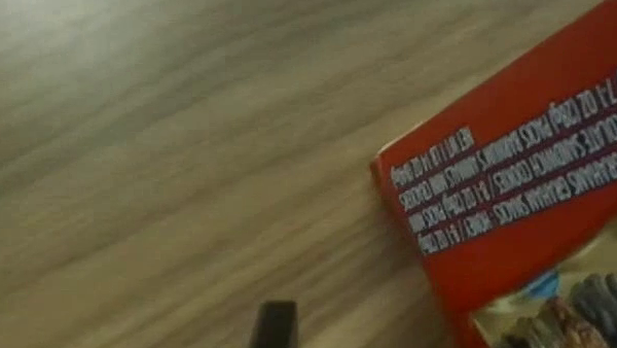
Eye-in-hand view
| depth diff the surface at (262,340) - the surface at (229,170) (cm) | -8.2 |
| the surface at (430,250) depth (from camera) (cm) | 22.2 |
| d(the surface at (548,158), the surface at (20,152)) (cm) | 13.0 |
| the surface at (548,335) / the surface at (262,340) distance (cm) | 9.3 |
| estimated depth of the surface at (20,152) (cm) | 19.4 |
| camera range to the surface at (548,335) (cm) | 19.4 |
